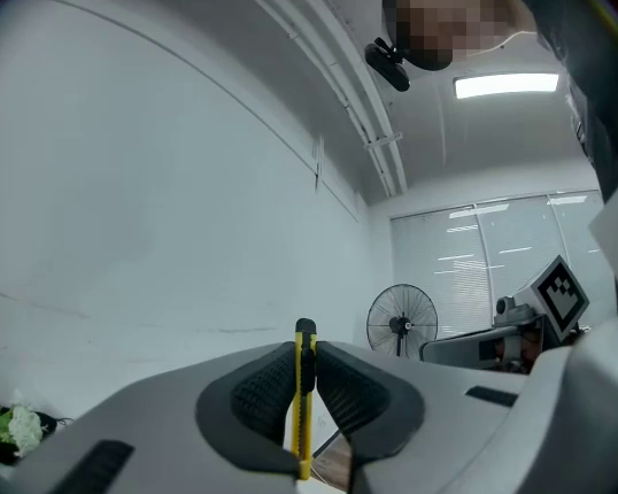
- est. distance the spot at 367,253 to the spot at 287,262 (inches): 54.5
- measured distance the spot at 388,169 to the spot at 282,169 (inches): 58.5
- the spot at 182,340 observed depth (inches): 16.7
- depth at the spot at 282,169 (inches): 38.1
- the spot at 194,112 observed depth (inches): 21.4
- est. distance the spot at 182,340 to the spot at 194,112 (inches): 34.2
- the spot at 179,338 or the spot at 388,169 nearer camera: spot at 179,338
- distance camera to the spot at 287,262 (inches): 35.0
